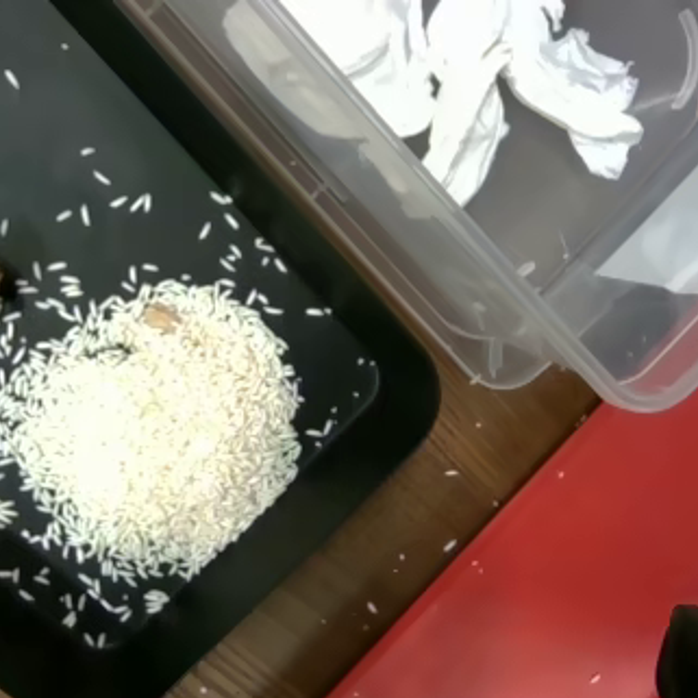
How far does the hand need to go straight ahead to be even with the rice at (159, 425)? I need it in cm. Close to 16.7 cm.
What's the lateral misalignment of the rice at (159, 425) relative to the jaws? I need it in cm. I'd say 6.2 cm left.
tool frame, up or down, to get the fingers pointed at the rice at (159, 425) Move down.
